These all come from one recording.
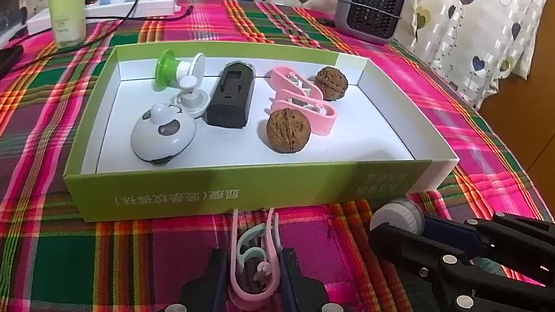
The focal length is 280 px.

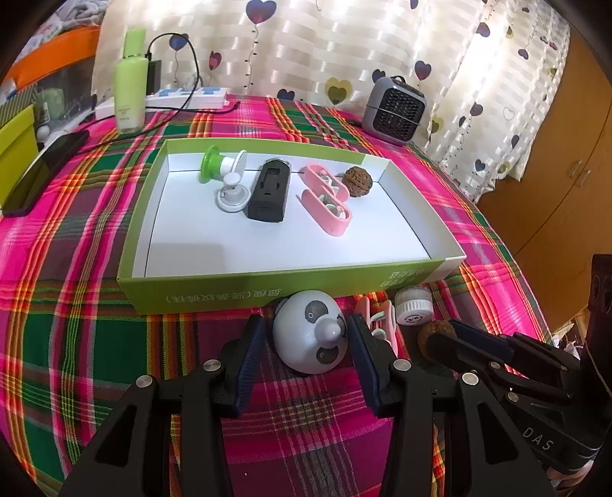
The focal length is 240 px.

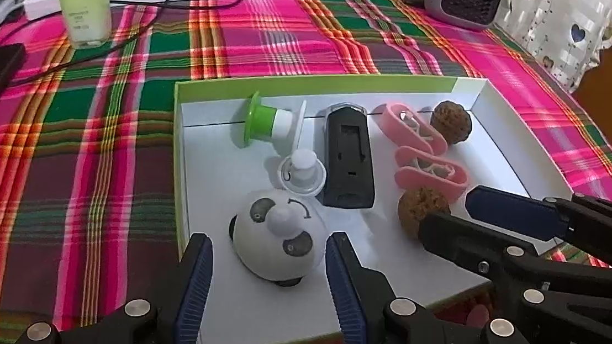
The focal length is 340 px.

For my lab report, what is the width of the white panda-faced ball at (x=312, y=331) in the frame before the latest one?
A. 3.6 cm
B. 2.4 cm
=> A. 3.6 cm
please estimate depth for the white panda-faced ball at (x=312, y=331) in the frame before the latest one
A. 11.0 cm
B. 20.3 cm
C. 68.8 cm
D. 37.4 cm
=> A. 11.0 cm
